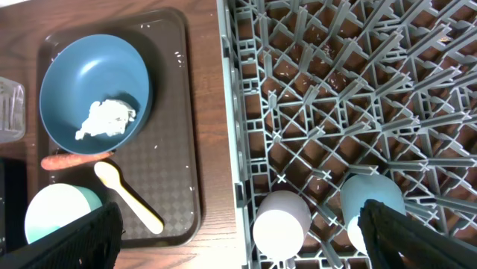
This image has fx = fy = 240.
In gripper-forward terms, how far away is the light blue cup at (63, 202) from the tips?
Approximately 25.1 centimeters.

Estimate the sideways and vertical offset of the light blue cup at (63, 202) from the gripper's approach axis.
29.7 centimeters left, then 20.7 centimeters down.

